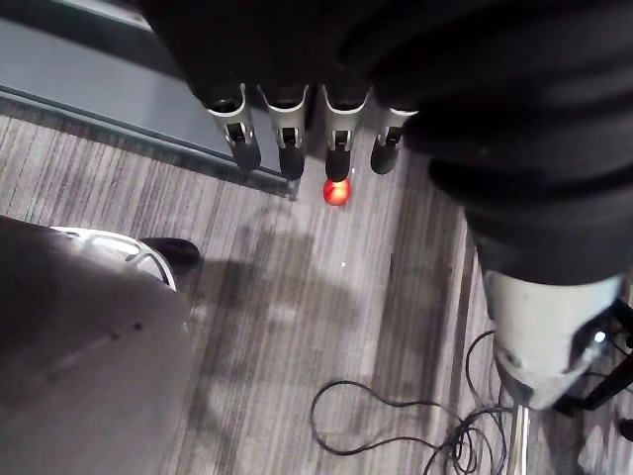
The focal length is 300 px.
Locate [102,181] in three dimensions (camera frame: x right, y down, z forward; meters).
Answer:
(-0.379, -0.109, 0.510)

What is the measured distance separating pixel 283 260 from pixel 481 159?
0.546 metres

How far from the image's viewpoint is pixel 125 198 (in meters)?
0.518

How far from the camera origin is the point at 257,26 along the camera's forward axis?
0.064m

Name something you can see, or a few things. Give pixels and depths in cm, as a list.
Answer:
- red indicator light (336,191): 59.0 cm

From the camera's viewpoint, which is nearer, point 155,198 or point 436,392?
point 155,198

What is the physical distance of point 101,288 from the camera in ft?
0.513

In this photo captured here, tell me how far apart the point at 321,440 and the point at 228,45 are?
0.679 meters

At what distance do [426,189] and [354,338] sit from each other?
38.0cm

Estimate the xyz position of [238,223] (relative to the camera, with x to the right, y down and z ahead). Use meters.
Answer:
(-0.167, -0.044, 0.573)

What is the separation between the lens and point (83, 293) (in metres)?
0.144

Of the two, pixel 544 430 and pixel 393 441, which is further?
pixel 544 430

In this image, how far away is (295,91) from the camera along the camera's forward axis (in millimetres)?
110

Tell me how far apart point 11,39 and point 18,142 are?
0.519 ft

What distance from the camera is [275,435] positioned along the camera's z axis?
1.872 ft

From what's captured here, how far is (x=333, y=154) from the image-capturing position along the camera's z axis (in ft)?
0.507

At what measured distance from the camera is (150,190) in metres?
0.531

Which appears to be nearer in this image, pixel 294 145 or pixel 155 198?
pixel 294 145
